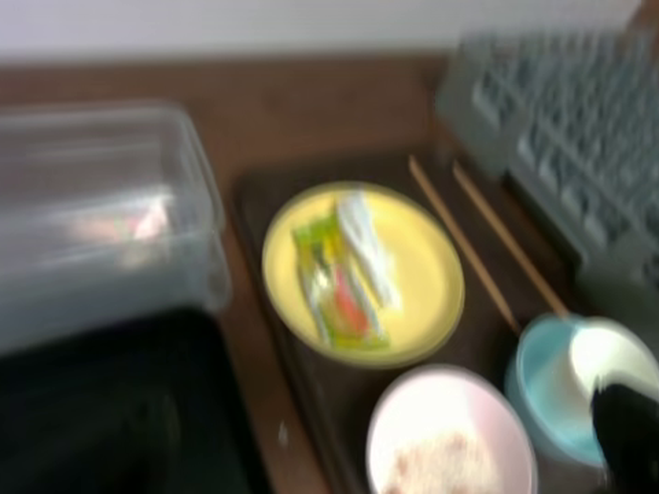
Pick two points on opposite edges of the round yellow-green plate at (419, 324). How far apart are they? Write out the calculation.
Real span ≈ 18.4 cm
Opposite edges: (264, 275), (461, 275)
Span in the image = 461 - 264 = 197 px
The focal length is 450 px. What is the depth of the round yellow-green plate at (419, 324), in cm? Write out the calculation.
Depth = focal length · real span / span in the image = 450 · 18.4 / 197 = 42.0 cm
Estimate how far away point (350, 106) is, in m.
0.577
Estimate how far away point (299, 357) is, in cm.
36.0
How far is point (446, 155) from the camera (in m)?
0.557
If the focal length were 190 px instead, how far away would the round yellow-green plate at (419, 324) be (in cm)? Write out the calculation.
Depth = focal length · real span / span in the image = 190 · 18.4 / 197 = 17.7 cm
